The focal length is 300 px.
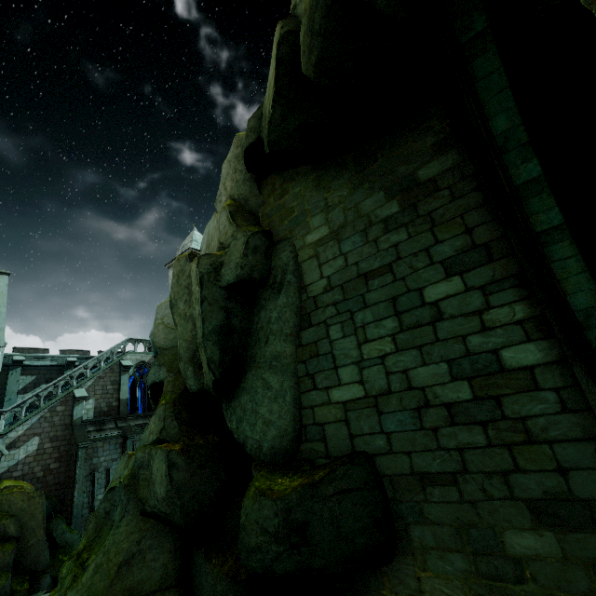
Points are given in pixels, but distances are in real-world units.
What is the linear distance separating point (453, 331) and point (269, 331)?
17.0 feet

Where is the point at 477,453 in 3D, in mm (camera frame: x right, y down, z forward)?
(3569, 3087, 5934)

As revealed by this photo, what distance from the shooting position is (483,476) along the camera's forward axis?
580cm

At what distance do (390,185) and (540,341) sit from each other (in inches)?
200

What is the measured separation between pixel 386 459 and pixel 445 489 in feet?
4.16

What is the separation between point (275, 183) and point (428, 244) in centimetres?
628

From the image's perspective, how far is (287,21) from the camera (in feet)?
26.0

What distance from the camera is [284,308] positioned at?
9406mm

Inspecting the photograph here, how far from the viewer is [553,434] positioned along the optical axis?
17.5 ft

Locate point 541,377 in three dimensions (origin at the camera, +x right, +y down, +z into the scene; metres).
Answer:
(4.55, 1.49, 5.56)

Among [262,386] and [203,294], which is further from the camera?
[203,294]

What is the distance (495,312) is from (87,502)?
26373 mm

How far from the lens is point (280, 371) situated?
9078 mm

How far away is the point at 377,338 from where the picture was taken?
7.61 metres

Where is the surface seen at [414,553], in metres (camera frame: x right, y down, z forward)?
(2.45, 5.36, 6.25)

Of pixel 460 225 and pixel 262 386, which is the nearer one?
pixel 460 225

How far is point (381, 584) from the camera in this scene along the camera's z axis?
21.4 feet

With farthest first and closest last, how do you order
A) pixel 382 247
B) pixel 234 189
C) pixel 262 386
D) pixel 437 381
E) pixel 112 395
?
pixel 112 395 → pixel 234 189 → pixel 262 386 → pixel 382 247 → pixel 437 381

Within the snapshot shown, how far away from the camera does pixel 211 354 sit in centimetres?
943

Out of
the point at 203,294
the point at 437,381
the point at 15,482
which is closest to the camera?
the point at 437,381

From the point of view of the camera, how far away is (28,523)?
15172 millimetres

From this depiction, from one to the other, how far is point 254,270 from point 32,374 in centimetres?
2353

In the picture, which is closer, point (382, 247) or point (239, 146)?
point (382, 247)
